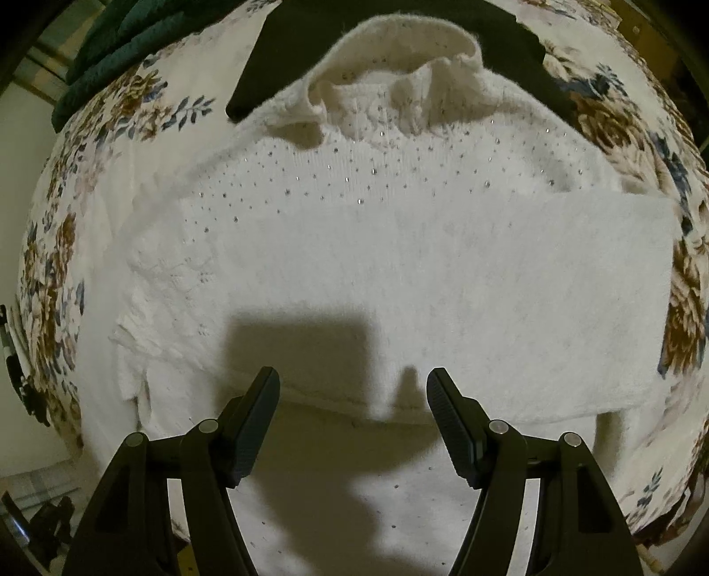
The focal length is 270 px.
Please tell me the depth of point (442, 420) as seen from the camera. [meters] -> 0.093 m
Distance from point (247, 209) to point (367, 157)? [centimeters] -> 9.4 cm
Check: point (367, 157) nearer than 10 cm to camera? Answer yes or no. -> no
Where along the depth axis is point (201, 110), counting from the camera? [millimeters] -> 212 mm
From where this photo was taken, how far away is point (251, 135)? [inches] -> 7.2 in
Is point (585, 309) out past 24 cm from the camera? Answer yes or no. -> no
